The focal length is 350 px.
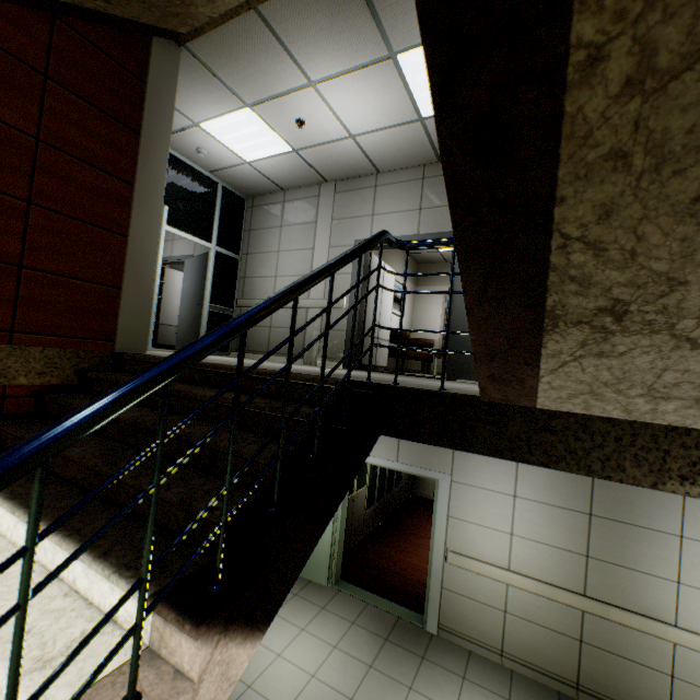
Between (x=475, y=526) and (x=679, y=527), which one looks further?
(x=475, y=526)

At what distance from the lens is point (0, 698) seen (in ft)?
3.42

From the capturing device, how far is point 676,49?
537 millimetres

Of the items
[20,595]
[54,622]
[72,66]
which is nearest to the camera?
[20,595]

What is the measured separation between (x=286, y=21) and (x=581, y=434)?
4264 millimetres

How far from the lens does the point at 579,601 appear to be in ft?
13.4

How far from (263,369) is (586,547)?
14.3 feet

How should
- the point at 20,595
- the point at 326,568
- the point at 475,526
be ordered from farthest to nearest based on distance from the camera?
the point at 326,568 > the point at 475,526 > the point at 20,595

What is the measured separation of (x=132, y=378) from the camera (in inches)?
35.8

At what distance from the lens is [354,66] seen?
3764 mm

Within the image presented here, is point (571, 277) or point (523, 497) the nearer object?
point (571, 277)

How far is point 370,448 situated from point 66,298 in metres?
2.86

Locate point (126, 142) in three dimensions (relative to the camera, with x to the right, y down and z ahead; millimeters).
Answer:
(-2096, -1942, 3279)

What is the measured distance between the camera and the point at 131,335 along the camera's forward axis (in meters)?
3.41

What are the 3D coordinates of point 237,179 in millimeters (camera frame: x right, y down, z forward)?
(-2085, -3162, 6508)

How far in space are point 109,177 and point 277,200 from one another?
3977 mm

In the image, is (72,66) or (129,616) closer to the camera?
(129,616)

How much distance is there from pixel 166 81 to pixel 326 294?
3.45 meters

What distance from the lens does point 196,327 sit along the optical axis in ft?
23.2

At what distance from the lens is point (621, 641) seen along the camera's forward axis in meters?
3.93

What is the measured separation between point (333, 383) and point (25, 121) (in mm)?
3083

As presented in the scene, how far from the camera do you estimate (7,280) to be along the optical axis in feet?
8.59

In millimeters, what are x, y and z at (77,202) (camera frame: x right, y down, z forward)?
(-2316, -1249, 2971)
